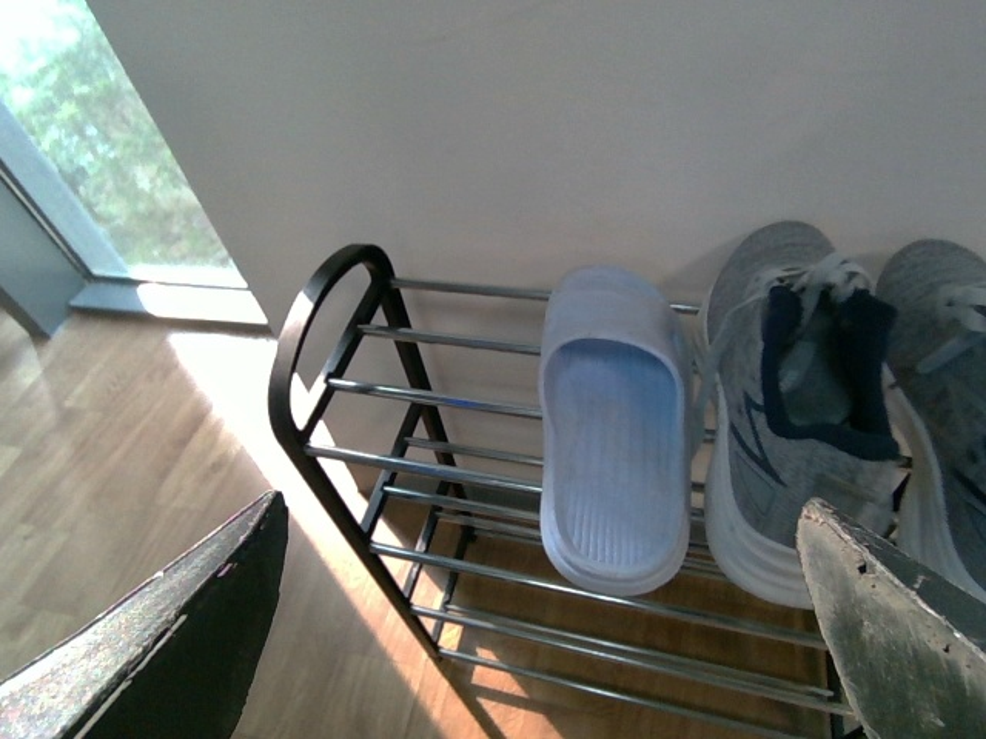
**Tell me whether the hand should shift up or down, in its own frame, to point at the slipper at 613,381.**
down

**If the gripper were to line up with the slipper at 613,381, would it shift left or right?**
right

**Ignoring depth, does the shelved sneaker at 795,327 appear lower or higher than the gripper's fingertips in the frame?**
higher

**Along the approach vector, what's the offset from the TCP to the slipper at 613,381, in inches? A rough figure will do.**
11 in

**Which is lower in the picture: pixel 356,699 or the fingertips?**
pixel 356,699

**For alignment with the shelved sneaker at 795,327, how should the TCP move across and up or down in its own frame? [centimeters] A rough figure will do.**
right: 15 cm, down: 7 cm

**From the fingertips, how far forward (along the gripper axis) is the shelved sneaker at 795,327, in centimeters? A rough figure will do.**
21 cm

